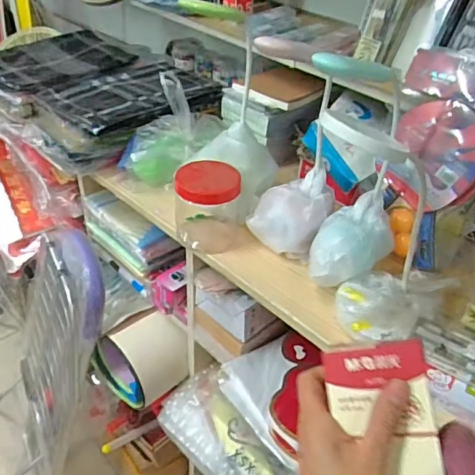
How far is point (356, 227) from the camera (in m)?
0.688
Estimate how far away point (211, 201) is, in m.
0.751
